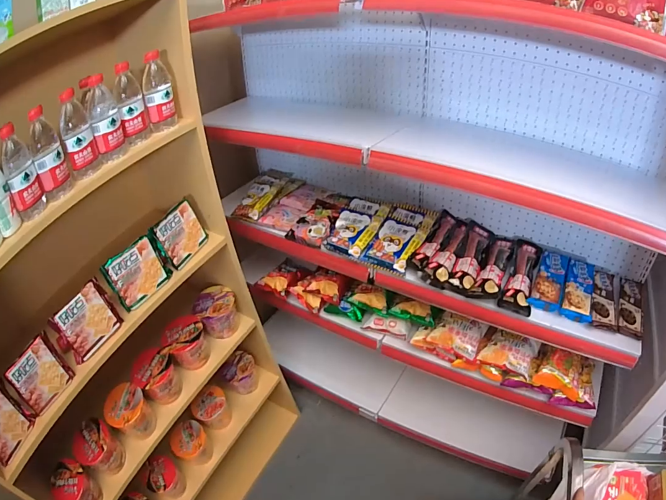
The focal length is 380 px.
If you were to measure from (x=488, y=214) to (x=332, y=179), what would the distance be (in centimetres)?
57.5

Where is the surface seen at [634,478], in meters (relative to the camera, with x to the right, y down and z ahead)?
(0.590, 0.482, 0.492)

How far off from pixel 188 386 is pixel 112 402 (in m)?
0.26

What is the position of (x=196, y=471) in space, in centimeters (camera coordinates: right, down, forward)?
(-53.5, 74.9, 113.2)

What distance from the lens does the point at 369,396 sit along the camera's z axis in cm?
149.2

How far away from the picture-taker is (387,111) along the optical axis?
3.489 feet

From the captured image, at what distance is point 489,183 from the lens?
2.122 ft

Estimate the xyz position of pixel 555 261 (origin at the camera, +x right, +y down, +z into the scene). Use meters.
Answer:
(0.583, 0.026, 0.885)

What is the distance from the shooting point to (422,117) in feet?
3.33

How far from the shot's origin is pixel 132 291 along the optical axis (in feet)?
2.65

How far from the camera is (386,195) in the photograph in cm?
123.2

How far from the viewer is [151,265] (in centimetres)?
83.0

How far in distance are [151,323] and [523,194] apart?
129.3 cm

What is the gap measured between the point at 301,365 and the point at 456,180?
3.950 ft

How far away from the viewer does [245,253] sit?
6.015 feet

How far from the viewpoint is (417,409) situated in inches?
53.85
